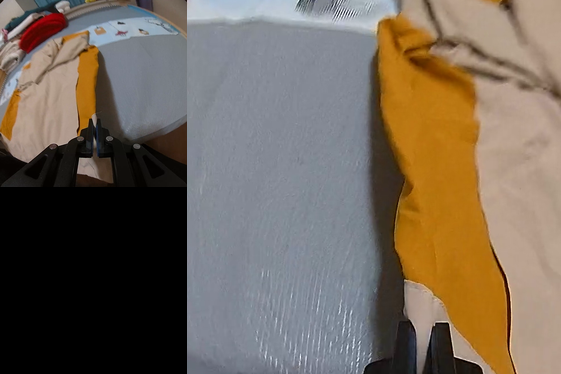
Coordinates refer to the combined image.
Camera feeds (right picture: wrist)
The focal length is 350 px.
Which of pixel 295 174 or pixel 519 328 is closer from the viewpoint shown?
pixel 519 328

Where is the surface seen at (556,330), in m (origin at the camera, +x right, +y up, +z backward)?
(0.143, -0.111, -0.230)

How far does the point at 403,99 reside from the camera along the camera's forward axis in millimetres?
301

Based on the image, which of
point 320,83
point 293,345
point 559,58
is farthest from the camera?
point 559,58

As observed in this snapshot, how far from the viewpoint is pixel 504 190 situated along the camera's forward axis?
0.942ft

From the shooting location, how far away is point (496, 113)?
333 millimetres

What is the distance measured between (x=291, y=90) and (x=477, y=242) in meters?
0.222

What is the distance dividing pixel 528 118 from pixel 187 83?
0.362 m

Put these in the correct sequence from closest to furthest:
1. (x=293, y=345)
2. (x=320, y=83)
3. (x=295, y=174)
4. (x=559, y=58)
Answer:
1. (x=293, y=345)
2. (x=295, y=174)
3. (x=320, y=83)
4. (x=559, y=58)

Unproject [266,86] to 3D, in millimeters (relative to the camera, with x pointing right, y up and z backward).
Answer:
(-108, 101, -326)

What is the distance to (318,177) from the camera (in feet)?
0.923

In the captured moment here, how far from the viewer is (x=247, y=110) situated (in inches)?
12.15

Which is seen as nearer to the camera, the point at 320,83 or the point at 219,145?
the point at 219,145

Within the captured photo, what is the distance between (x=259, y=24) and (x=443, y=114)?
255mm

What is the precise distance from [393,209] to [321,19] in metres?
0.275

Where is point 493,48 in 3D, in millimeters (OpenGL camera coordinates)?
(137, 173, -383)

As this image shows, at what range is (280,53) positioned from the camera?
0.354 meters

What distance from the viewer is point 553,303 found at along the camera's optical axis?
243 mm

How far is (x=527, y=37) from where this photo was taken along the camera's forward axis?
1.332ft

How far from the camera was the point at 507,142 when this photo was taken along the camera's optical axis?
0.313m

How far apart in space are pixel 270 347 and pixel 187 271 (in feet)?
0.282

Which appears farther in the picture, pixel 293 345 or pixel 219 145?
pixel 219 145

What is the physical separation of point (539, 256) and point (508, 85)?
0.203 meters
